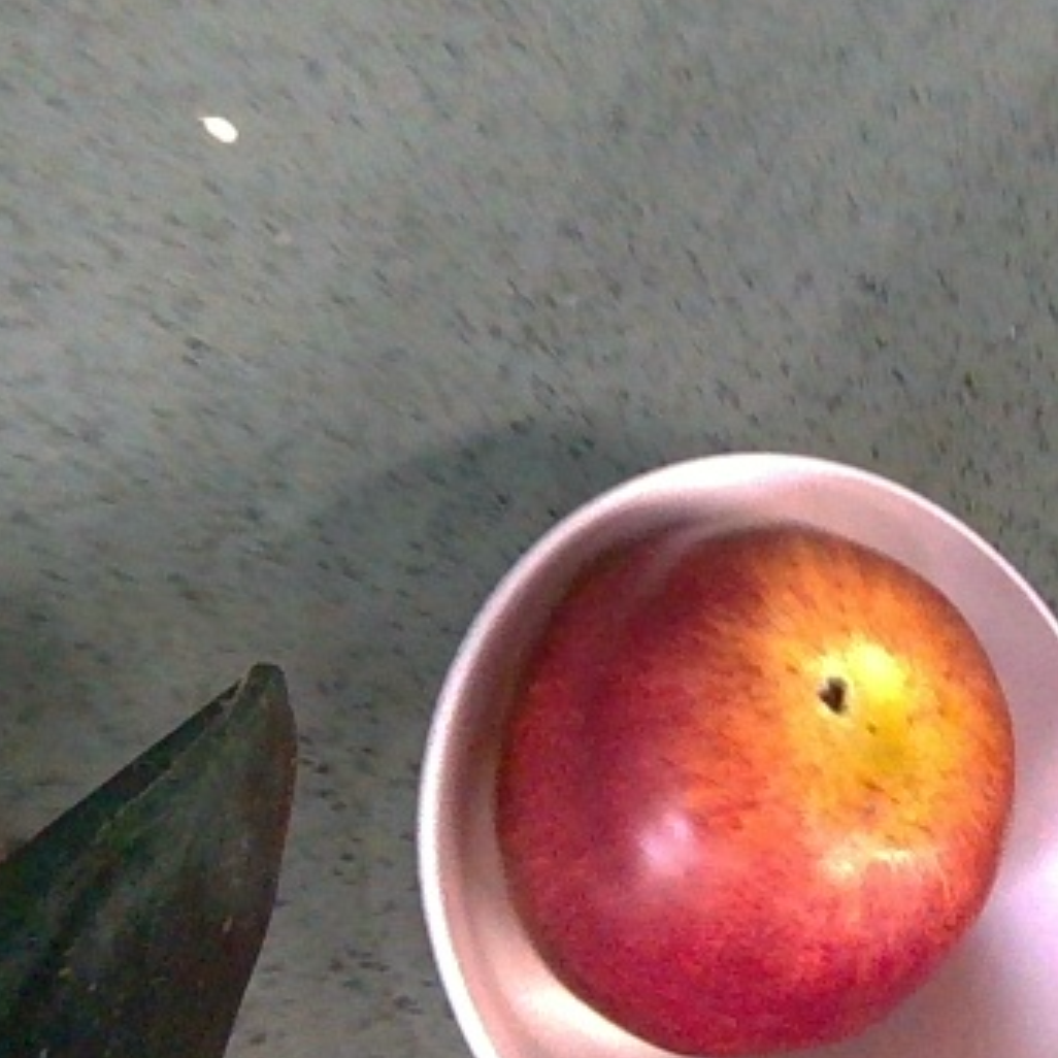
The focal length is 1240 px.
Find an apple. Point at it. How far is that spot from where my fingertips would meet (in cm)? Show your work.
Where the fingertips would meet: pixel (774, 720), depth ≈ 10.2 cm
Apple: pixel (753, 774), depth ≈ 15.2 cm
Forward = object depth - fingertip depth = 15.2 - 10.2 = 5.0 cm
Right of the fingertips ≈ 0.2 cm
Down from the fingertips ≈ 1.7 cm
Straight-line distance = √(forward² + right² + down²) = √(5.0² + 0.2² + 1.7²) = 5.3 cm
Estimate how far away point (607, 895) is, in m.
0.156
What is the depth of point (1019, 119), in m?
0.320
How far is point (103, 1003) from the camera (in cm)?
7.4
